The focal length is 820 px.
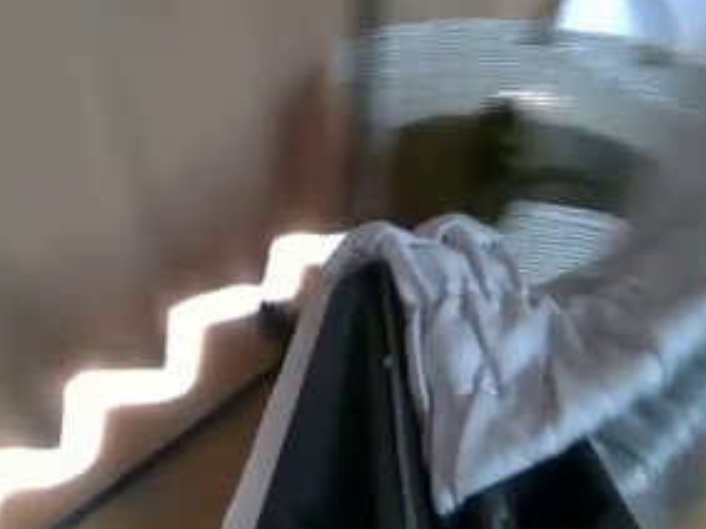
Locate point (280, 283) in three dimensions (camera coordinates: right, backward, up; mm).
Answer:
(-112, -1243, -27)

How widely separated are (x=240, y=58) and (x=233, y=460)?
1.683 feet

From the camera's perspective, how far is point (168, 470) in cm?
105.5

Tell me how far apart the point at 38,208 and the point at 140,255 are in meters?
0.167

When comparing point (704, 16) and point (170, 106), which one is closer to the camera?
point (170, 106)

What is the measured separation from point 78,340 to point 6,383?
98 mm

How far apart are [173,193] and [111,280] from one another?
0.126 m

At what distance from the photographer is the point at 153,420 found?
1099 millimetres

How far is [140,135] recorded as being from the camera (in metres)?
0.869

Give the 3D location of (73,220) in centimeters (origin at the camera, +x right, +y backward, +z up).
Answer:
(-29.4, -85.7, 4.6)

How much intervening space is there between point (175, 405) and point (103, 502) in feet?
0.535

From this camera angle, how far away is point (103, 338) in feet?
3.284

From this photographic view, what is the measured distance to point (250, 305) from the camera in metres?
1.212

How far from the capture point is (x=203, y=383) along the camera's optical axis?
1140mm

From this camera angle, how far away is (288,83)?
997 millimetres

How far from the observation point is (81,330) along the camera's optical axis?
3.168ft

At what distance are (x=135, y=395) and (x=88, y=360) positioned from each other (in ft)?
0.423

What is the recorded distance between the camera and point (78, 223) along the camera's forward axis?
0.864 m

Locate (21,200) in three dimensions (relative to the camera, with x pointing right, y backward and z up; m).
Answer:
(-0.325, -0.800, 0.063)
